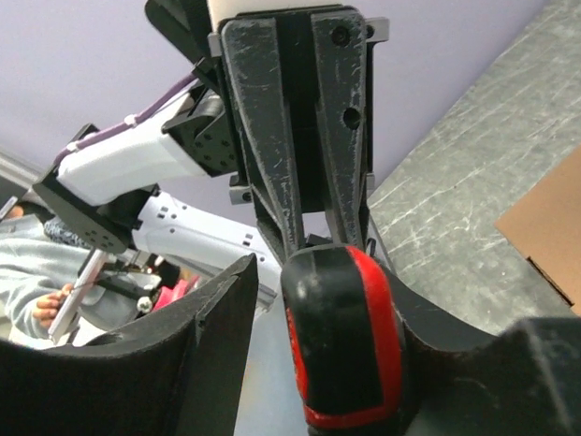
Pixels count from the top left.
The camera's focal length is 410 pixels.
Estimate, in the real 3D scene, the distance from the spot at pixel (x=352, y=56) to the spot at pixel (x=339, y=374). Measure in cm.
approx 13.4 cm
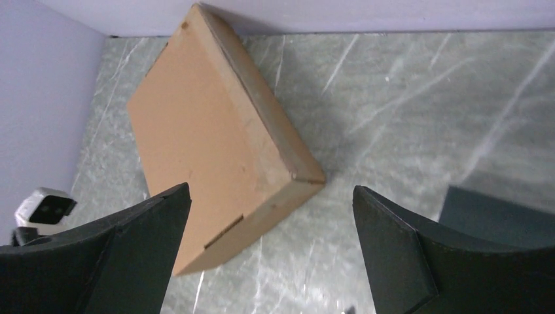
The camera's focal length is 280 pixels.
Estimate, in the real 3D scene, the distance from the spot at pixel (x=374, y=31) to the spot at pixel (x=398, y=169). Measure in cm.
approx 13.5 cm
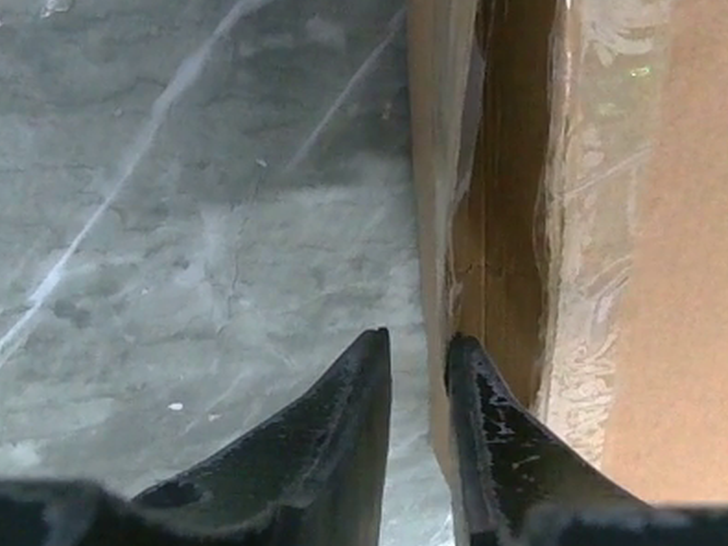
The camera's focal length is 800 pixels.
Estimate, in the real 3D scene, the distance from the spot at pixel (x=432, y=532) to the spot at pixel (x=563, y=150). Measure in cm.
approx 20.1 cm
